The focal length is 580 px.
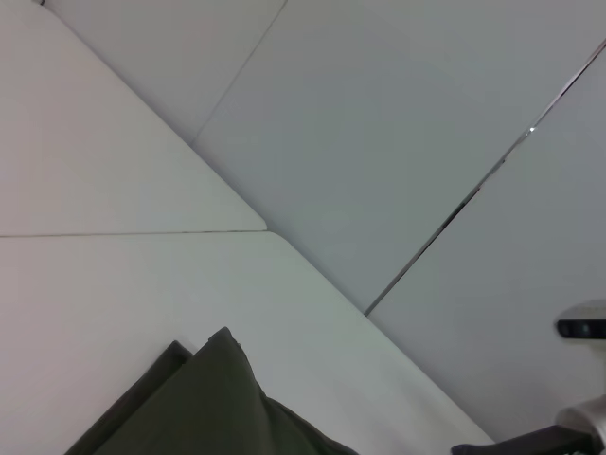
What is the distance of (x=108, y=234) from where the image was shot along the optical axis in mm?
523

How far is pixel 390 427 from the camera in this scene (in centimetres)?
56.5

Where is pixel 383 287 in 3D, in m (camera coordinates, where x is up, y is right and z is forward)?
(-0.076, 0.115, 0.770)

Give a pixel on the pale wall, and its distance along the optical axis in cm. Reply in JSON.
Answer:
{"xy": [398, 123], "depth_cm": 75.5}

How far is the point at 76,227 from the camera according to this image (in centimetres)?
49.9

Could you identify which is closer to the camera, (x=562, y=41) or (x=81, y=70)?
(x=562, y=41)

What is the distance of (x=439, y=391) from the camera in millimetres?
727

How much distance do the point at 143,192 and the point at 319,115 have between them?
0.926ft

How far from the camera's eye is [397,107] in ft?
2.478

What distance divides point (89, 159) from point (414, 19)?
43.6 cm

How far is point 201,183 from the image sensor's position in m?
0.786

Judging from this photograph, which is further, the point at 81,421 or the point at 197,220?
the point at 197,220

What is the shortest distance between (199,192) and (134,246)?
22.6 centimetres

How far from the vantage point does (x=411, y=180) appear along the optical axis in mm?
750

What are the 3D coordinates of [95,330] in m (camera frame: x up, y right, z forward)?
(-0.069, -0.140, 0.404)

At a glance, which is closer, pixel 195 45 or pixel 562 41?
pixel 562 41

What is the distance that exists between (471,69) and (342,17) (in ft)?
0.620

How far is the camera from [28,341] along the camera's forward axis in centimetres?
35.8
